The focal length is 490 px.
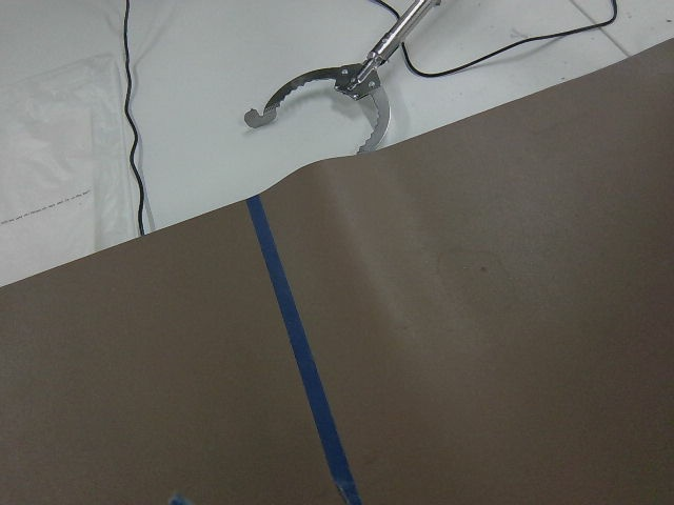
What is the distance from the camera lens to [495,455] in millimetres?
250

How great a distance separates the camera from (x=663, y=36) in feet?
1.68

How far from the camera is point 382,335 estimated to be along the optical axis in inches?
11.35

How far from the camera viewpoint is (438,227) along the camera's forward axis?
1.047 ft

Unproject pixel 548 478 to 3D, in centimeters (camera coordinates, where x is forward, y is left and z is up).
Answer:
(24.1, -10.4, -11.0)

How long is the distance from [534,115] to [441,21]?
280mm

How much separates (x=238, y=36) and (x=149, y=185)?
0.777 feet

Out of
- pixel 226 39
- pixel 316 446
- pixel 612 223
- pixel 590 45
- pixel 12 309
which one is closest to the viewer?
pixel 316 446

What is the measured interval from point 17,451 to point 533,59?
0.57 m

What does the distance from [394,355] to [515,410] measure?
70mm

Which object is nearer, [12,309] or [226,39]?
[12,309]

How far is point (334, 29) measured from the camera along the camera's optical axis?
59.3 cm

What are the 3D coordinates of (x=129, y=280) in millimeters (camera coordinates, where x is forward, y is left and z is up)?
(333, 142, -17)

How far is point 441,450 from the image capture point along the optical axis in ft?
0.83

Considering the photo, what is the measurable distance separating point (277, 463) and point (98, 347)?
0.459 ft

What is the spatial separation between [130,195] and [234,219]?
220 millimetres

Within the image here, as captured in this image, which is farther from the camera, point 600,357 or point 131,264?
point 131,264

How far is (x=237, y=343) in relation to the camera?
29.9 centimetres

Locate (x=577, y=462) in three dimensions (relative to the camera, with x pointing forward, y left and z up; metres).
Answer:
(0.243, -0.119, -0.103)

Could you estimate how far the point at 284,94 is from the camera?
52.5 cm

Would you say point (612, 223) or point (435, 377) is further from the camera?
point (612, 223)

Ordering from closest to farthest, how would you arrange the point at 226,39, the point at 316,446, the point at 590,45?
the point at 316,446, the point at 590,45, the point at 226,39

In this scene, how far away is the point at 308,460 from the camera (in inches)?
10.29
